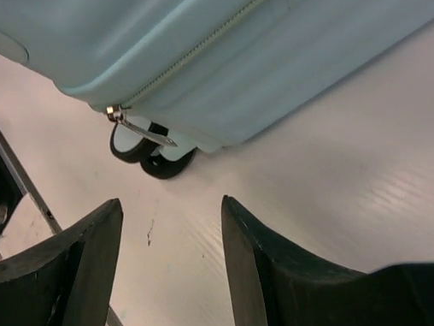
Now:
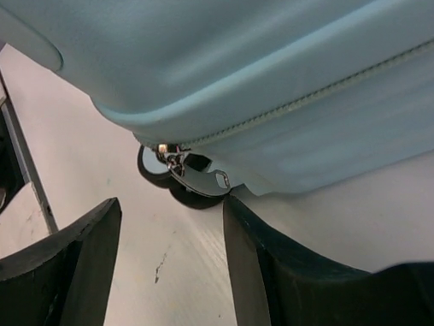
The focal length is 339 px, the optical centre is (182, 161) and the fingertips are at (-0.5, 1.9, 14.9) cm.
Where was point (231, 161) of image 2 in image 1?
[169, 118]
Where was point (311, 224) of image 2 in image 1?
[261, 176]
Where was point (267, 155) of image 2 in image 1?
[196, 109]
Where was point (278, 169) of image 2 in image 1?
[213, 122]
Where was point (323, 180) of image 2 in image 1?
[256, 127]
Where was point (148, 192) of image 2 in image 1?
[127, 173]
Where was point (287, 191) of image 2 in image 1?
[230, 143]
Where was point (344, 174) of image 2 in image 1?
[272, 118]
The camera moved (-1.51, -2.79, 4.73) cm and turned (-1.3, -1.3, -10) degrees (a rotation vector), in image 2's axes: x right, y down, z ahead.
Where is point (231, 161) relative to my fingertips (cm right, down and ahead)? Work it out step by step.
In image 1: (169, 118)
Lens distortion: small
Corrected for the turn = (169, 118) rotated by (1.3, 1.3, 10) degrees = (185, 109)
Disparity in y = 109 - 161 = -52 px
Pixels from centre = 109 - 161 = -52 px
Depth = (focal length * move down - pixels from centre * move ahead) / disparity = (339 * (-2.79) - (-52) * 4.73) / (-52) = (-945.81 - (-245.96)) / (-52) = -699.85 / (-52) = 13.5 cm
Right of the camera = (x - centre x) * depth / focal length = (231 - 182) * 13.5 / 339 = 2.0 cm
Down from the camera = (y - centre y) * depth / focal length = (161 - 161) * 13.5 / 339 = 0.0 cm
From the fingertips = (right, down, depth) - fingertips = (2.0, 0.0, 13.5) - (-0.5, 1.9, 14.9) = (2.5, -1.9, -1.4) cm
Is that point where the fingertips would close? no
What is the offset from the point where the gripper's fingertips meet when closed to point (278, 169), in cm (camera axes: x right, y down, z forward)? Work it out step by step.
In image 1: (213, 122)
Lens distortion: small
Corrected for the turn = (213, 122) rotated by (1.3, 1.3, 10) degrees = (228, 121)
Disparity in x = 228 - 278 = -50 px
Pixels from centre = 228 - 182 = 46 px
Depth = (focal length * move right - pixels from centre * move ahead) / disparity = (339 * (-1.51) - 46 * 4.73) / (-50) = (-511.89 - 217.58) / (-50) = -729.47 / (-50) = 14.6 cm
Right of the camera = (x - centre x) * depth / focal length = (278 - 182) * 14.6 / 339 = 4.1 cm
Down from the camera = (y - centre y) * depth / focal length = (169 - 161) * 14.6 / 339 = 0.3 cm
From the fingertips = (right, down, depth) - fingertips = (4.1, 0.3, 14.6) - (-0.5, 1.9, 14.9) = (4.6, -1.6, -0.3) cm
Is that point where the fingertips would close? maybe
